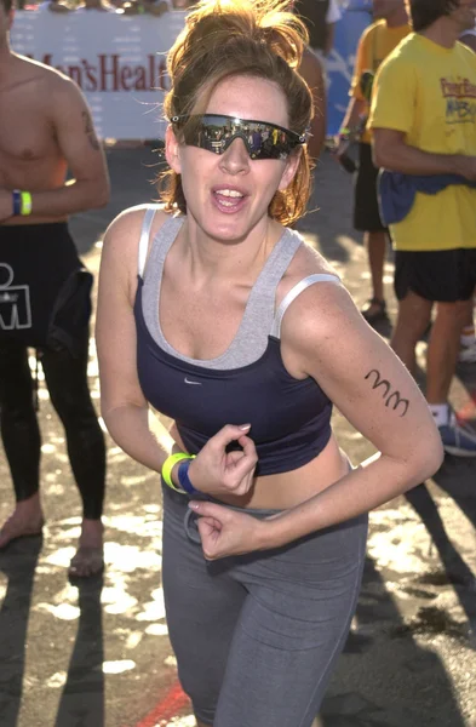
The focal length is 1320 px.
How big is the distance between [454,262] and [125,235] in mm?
3240

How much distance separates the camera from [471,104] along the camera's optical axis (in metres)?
5.88

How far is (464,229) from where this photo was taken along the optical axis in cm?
597

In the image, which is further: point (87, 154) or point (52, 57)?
point (52, 57)

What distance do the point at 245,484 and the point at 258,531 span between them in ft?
0.43

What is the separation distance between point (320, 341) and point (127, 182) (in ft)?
36.1

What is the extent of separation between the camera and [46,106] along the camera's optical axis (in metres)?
4.66

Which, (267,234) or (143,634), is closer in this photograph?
(267,234)

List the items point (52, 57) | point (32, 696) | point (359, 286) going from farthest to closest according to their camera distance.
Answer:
point (52, 57)
point (359, 286)
point (32, 696)

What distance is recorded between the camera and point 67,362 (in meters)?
4.82

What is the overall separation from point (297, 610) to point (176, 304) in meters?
0.72

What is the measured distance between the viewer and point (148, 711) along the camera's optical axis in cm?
401

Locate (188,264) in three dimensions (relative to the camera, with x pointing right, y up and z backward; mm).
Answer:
(-110, 219, -2920)

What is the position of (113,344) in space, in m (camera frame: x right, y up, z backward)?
(-0.28, 0.04, -2.98)

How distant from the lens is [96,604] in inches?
185

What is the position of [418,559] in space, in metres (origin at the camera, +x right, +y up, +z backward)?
(0.69, -0.75, -5.04)

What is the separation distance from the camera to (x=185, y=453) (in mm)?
2906

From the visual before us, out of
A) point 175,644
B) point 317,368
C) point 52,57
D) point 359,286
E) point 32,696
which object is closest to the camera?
point 317,368

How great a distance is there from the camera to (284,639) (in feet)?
9.23

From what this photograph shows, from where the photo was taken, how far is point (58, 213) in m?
4.75

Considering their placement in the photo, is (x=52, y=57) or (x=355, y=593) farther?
(x=52, y=57)

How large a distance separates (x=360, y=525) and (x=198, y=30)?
114 cm

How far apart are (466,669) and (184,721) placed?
0.94 metres
